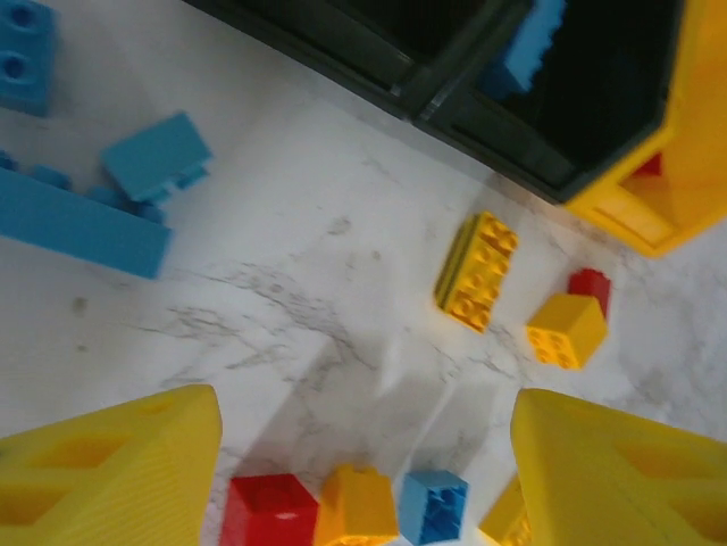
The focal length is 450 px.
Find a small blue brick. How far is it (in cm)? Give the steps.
Location: (165, 158)
Opposite edges: (118, 183), (201, 138)
Span in pixels = sqrt((201 - 118)**2 + (183 - 138)**2) = 94 px
Physical span ~ 3.1 cm
Depth = focal length * physical span / span in pixels = 450 * 3.1 / 94 = 14.8 cm
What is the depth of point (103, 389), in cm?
17.3
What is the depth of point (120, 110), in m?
0.17
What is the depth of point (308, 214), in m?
0.21
